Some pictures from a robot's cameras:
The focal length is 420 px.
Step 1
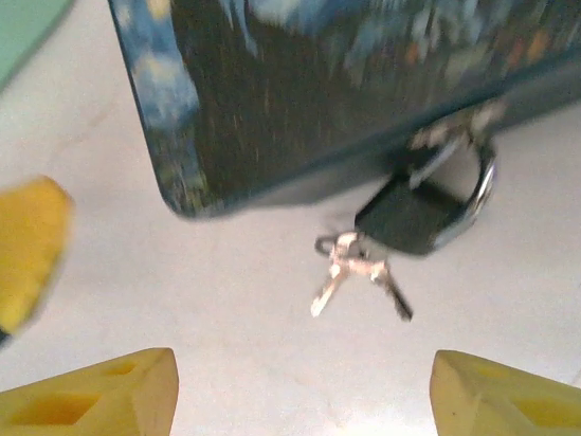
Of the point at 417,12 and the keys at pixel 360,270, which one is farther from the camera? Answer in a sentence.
The keys at pixel 360,270 are the more distant one.

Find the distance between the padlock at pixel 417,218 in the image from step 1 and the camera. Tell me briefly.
Maybe 14.5 cm.

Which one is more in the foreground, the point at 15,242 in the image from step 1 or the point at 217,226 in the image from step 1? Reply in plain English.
Should be the point at 15,242 in the image from step 1.

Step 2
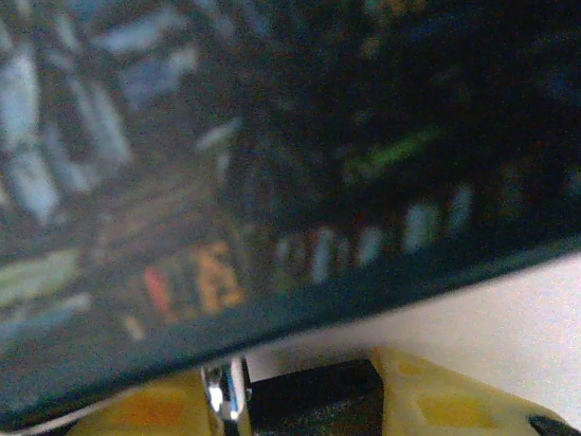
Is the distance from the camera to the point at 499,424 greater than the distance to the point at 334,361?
no

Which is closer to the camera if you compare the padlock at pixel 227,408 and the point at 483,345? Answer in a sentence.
The padlock at pixel 227,408 is closer to the camera.

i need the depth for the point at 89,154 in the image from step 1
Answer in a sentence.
The camera is 27.2 cm from the point at 89,154 in the image from step 1.

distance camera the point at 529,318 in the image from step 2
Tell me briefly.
8.6 cm, roughly.

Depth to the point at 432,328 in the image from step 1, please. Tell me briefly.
Roughly 16.4 cm.

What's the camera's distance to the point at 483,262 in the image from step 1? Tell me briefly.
Maybe 15.3 cm.

